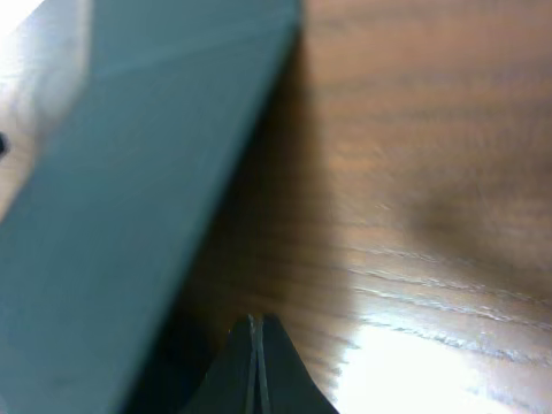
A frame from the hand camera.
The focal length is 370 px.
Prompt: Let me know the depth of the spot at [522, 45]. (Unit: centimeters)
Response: 9.5 centimeters.

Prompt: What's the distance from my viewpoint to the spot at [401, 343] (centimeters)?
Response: 11.5 centimeters.

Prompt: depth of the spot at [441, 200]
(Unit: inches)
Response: 4.2 inches.

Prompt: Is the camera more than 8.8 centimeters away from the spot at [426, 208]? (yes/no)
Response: Yes.

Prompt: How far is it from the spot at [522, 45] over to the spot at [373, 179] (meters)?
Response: 0.050 meters.

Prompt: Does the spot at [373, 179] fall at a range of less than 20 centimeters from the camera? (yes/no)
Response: Yes.

